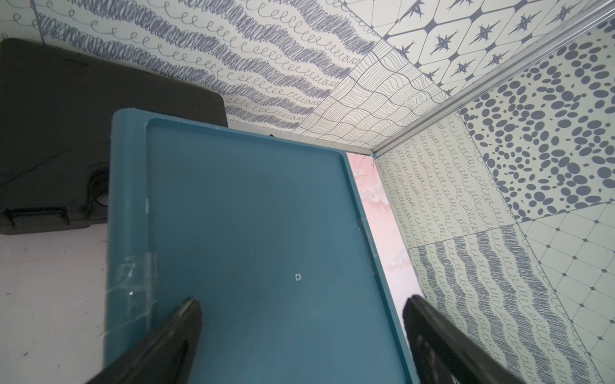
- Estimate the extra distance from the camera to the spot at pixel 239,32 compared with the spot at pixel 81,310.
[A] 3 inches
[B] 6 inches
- [A]
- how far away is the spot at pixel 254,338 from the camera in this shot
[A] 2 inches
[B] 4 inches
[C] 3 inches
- [B]
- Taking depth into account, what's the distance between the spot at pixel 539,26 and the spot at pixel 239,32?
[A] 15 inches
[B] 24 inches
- [B]
